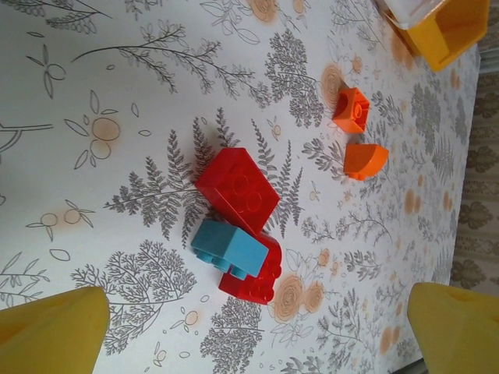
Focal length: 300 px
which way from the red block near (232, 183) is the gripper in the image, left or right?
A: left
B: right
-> B: right
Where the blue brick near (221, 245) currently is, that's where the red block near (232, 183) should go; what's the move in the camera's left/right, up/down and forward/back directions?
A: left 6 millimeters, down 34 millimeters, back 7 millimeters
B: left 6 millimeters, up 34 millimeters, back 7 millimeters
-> A: left 6 millimeters, down 34 millimeters, back 7 millimeters
